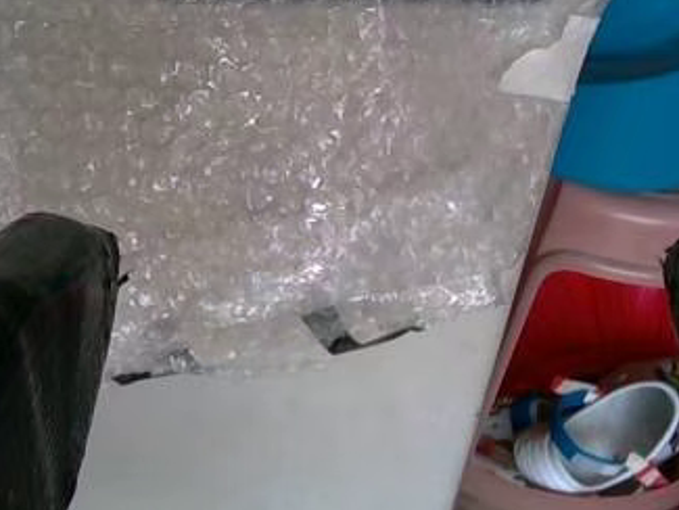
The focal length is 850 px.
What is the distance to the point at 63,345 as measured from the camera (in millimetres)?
83

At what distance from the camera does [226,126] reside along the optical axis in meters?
0.30

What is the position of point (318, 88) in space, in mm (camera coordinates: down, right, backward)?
(-59, -8, -296)

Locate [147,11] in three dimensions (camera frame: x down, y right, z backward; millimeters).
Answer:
(-80, -64, -272)

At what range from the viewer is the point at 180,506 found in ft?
1.72

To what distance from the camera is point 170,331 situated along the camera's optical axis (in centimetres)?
34.9

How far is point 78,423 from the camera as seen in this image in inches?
3.64

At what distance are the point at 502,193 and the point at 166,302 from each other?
0.463 ft

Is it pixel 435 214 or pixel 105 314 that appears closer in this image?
pixel 105 314

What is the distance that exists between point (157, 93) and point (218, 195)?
1.84 inches

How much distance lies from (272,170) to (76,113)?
7.3 centimetres

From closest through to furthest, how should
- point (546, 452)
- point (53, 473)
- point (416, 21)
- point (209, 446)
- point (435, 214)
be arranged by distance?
point (53, 473)
point (416, 21)
point (435, 214)
point (209, 446)
point (546, 452)

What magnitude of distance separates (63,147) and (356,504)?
323 mm

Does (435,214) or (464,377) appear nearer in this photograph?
(435,214)

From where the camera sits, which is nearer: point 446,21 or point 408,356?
point 446,21

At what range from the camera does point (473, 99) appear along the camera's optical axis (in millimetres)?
306

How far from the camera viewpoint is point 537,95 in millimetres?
309

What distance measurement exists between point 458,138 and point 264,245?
3.38 inches

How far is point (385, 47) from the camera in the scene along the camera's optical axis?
0.29m

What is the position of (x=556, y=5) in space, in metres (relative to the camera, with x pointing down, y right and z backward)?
(-0.087, 0.075, -0.288)

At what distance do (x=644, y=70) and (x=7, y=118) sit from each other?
1.325 feet

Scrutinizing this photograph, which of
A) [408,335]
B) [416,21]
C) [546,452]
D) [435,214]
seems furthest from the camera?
[546,452]

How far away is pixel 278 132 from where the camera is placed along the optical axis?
0.999 ft
